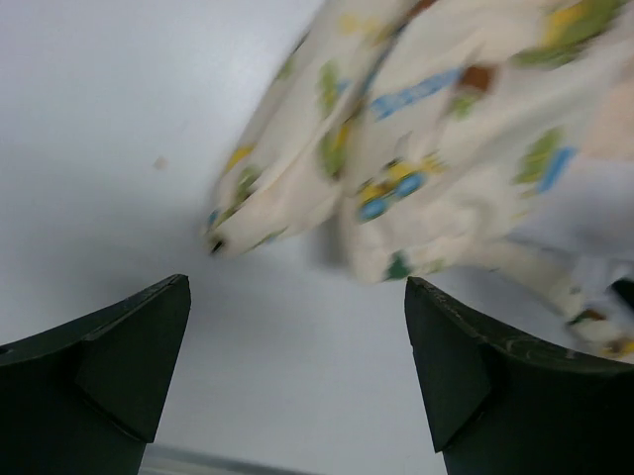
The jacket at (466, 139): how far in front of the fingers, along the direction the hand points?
4.4 in.
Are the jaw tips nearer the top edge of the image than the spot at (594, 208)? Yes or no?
No.
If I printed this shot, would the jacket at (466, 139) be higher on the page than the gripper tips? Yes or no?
Yes.
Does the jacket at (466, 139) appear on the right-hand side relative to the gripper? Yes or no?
Yes.
